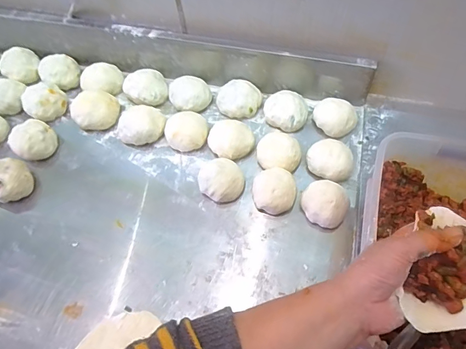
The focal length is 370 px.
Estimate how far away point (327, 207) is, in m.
0.562
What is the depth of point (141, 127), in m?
0.639
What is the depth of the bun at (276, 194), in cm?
59.9
